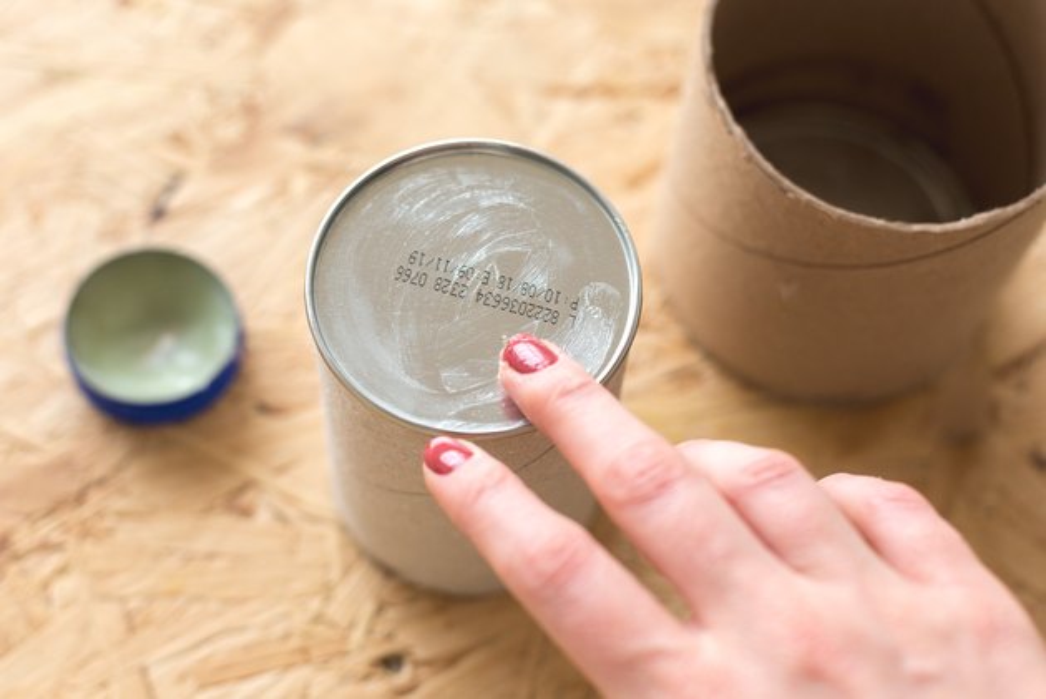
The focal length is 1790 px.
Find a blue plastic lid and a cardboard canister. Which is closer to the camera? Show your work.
Blue plastic lid: at (153, 337), depth ~ 49.8 cm
Cardboard canister: at (452, 329), depth ~ 40.3 cm
Compare the depths: 40.3 < 49.8
Closer to the camera: cardboard canister
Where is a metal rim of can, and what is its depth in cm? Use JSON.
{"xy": [472, 148], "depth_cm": 41.7}
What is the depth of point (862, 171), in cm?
53.8
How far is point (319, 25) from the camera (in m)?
0.545
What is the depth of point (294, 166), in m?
0.522
